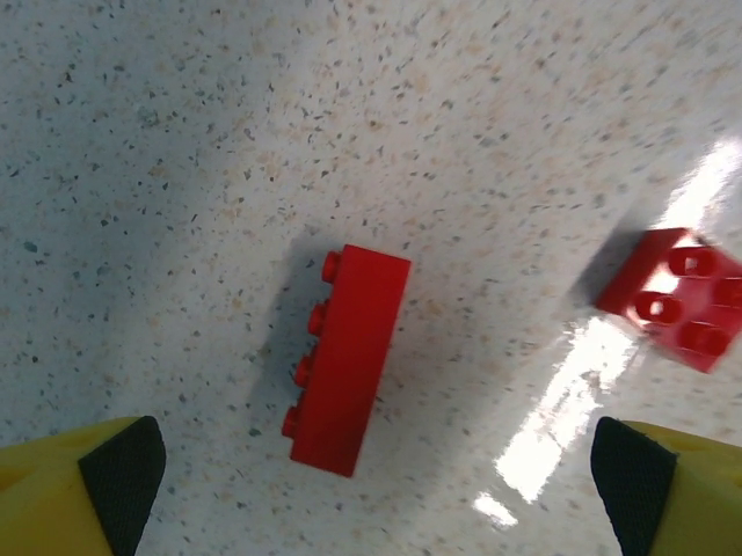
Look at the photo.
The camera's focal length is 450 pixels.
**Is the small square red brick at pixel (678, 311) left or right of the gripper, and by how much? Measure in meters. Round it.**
For the small square red brick at pixel (678, 311): 0.08 m to the right.

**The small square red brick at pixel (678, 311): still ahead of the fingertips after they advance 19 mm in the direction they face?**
Yes

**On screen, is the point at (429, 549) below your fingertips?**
Yes.

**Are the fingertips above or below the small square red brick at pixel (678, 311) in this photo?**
In the photo, the fingertips are below the small square red brick at pixel (678, 311).

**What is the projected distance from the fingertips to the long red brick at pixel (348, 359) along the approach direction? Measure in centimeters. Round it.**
The long red brick at pixel (348, 359): 4 cm.

